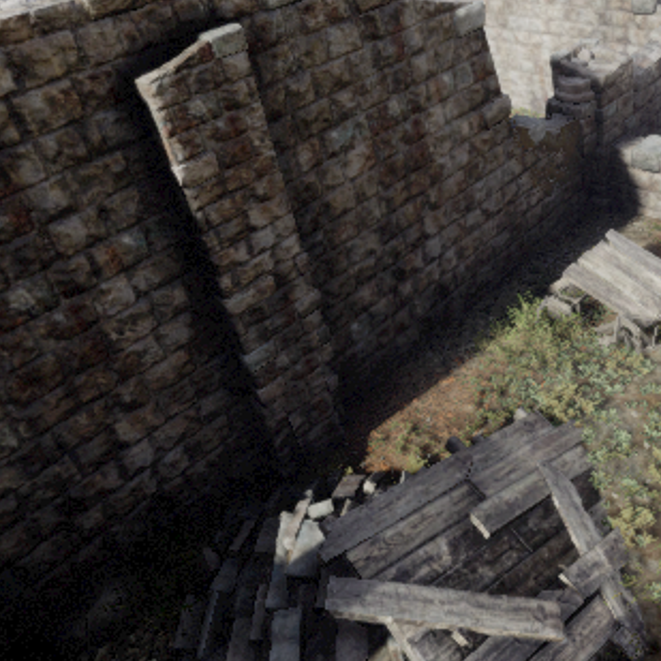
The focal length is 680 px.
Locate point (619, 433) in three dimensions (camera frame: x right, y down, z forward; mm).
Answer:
(4359, 1520, 10172)

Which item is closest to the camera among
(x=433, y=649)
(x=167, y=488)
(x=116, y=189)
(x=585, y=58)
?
(x=433, y=649)

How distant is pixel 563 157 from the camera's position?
13954mm

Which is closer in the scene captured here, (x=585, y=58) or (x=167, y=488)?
(x=167, y=488)

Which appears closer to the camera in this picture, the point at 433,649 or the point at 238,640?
the point at 433,649

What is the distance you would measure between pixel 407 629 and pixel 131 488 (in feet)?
14.7

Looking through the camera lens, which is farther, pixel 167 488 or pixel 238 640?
pixel 167 488

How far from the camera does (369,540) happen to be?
8.40 meters

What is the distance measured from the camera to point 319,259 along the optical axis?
10.8 meters

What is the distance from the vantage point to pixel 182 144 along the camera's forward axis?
821 cm

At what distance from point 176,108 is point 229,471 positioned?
5.74 metres

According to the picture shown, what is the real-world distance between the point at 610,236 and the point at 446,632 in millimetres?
7953

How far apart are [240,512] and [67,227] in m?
4.99

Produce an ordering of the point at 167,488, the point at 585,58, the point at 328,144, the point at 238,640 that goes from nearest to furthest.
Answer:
1. the point at 238,640
2. the point at 328,144
3. the point at 167,488
4. the point at 585,58

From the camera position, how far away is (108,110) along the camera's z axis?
312 inches

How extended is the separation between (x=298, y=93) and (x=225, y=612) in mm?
6648

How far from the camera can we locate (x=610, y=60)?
1390 cm

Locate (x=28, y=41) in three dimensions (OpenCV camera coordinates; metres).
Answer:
(-3.03, -2.98, 7.18)

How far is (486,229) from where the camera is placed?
1317 centimetres

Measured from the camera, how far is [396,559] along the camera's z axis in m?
8.28

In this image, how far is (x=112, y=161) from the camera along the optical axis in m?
8.22

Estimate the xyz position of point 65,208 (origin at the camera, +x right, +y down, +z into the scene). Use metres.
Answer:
(-2.88, -1.44, 8.16)

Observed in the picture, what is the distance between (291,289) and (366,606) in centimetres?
424
